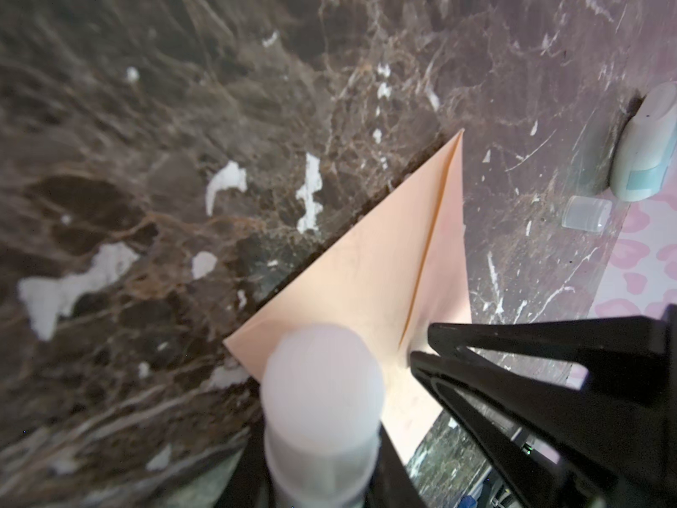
How far off is the spot at pixel x=198, y=169 from whoever took this picture? No need to be exact. 0.06 meters
Which would the camera see as farther away: the spot at pixel x=397, y=305 or the spot at pixel x=385, y=125? the spot at pixel x=397, y=305
At what distance from the camera does the spot at pixel x=21, y=241 appear? No need to be exact. 0.04 meters
Tell me the distance between the camera and the spot at pixel x=497, y=322. No need to be exact. 0.23 meters
